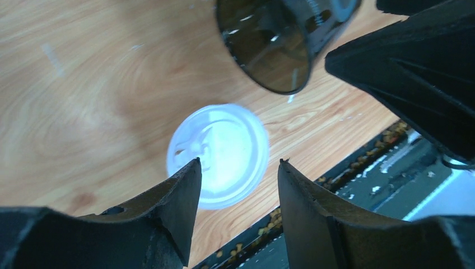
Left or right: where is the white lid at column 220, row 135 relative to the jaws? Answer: Relative to the gripper, the white lid is on the left.
